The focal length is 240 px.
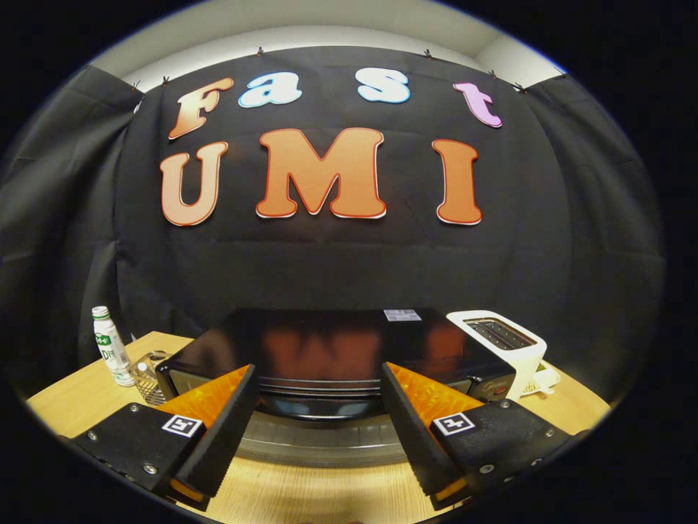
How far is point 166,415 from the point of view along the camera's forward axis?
0.177ft

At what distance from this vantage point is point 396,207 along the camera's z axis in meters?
0.579

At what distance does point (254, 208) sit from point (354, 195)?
0.847 ft

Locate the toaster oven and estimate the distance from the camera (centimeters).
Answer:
(318, 342), 22.2 centimeters

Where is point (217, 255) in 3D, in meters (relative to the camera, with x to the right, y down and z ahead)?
(-0.353, -0.022, 0.576)

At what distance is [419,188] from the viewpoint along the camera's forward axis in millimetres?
578

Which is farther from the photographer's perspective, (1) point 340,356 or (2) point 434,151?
(2) point 434,151

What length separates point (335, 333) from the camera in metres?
0.246

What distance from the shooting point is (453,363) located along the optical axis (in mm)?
177

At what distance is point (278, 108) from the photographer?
55.5 cm

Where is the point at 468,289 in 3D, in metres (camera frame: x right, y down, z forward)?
(0.336, 0.082, 0.602)

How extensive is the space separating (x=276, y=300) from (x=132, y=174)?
30.65 inches

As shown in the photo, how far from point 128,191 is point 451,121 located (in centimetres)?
114.0

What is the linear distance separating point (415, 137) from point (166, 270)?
87.6cm

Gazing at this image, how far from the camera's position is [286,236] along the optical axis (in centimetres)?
57.5

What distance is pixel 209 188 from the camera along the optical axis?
56.3 cm

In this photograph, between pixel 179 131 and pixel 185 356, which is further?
pixel 179 131
